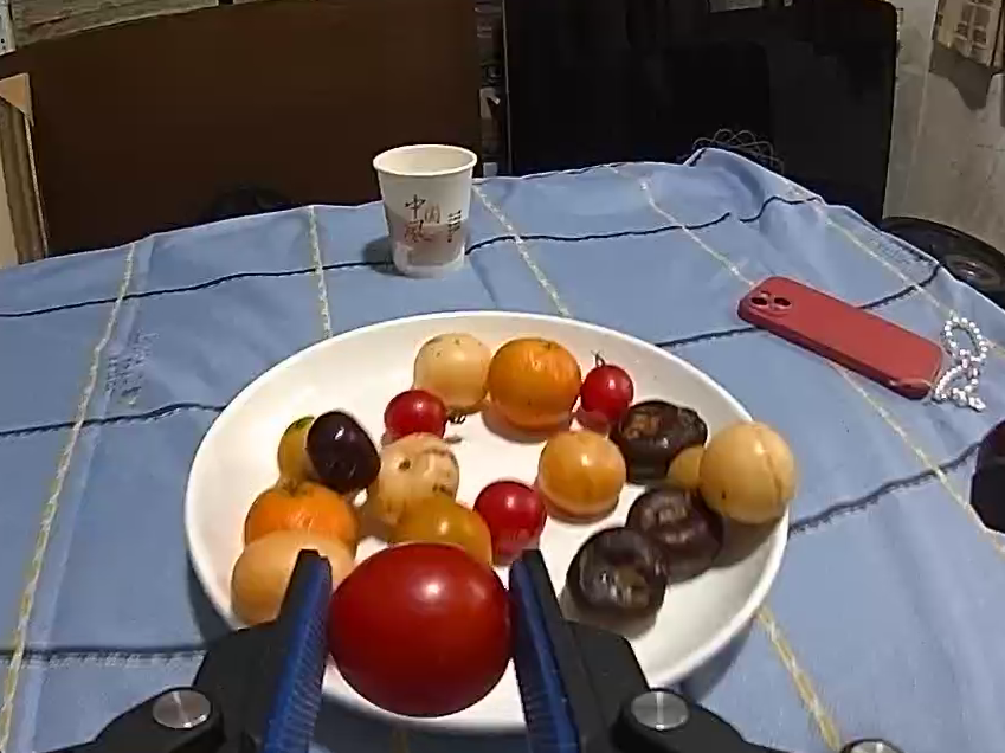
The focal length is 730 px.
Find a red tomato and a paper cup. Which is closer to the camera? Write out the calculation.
Red tomato: pixel (417, 620), depth ≈ 10.6 cm
Paper cup: pixel (424, 178), depth ≈ 47.1 cm
Depths: 10.6 < 47.1
Closer: red tomato
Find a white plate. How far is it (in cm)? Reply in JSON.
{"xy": [358, 369], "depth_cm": 38.5}
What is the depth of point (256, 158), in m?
1.220
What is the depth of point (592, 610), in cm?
25.2
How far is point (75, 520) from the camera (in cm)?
32.8
